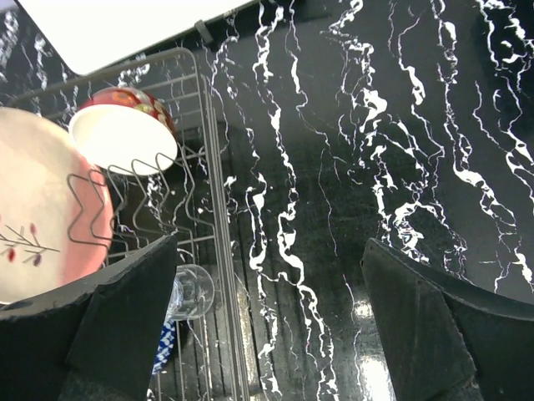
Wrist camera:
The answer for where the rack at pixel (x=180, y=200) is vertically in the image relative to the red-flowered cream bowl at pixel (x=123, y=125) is down.
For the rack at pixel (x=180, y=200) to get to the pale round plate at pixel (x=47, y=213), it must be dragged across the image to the left.
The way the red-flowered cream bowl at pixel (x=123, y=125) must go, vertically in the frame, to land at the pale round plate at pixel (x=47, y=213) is down.
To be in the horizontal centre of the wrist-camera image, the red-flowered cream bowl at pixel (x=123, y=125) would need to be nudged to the right.
